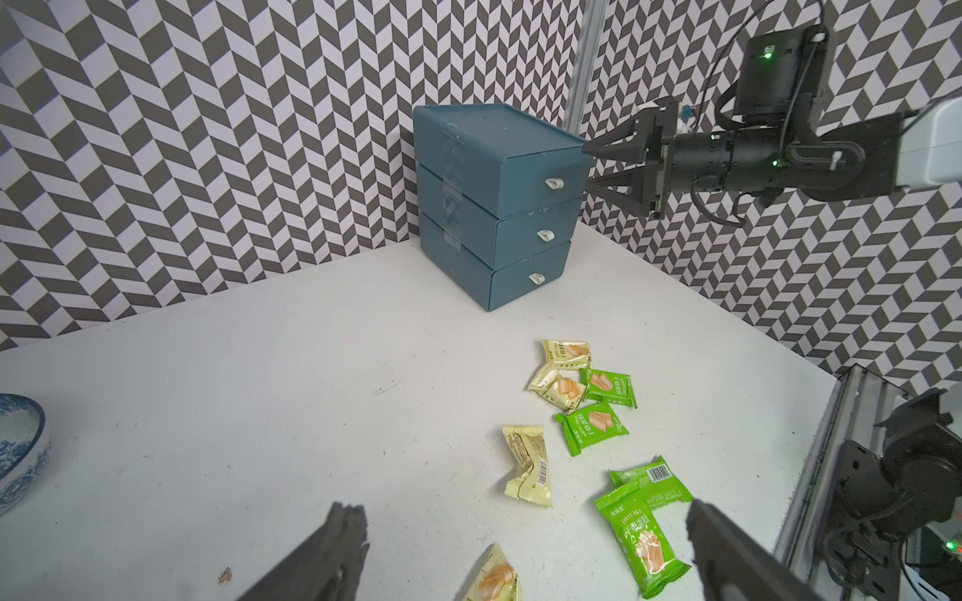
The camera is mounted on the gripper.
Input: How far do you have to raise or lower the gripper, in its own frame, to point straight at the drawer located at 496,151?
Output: Up 0.071 meters.
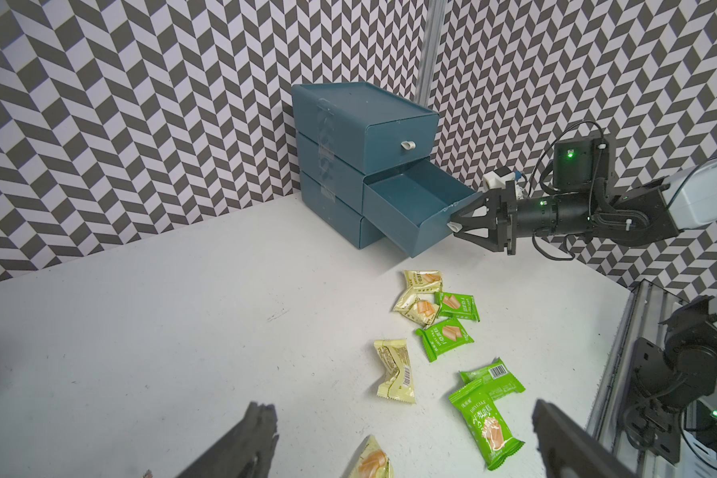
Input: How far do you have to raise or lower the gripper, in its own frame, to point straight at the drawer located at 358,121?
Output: Up 0.071 meters.
